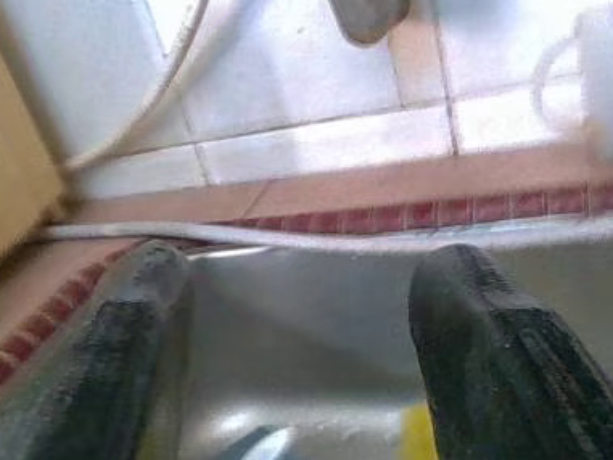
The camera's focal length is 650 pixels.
How far does the camera sit from the point at x=288, y=49? Answer: About 42.8cm.
the depth at the point at x=385, y=200? Answer: About 40.1cm.
Give me the depth of the point at x=459, y=18. Answer: About 38.9cm.
What is the distance between the camera and the point at x=372, y=13? Answer: About 33.6cm.
I want to know how far the point at x=23, y=184 is from the camera. Answer: About 46.2cm.
Given the point at x=211, y=198 and the point at x=512, y=232, return the one farther from the camera. Answer: The point at x=211, y=198.
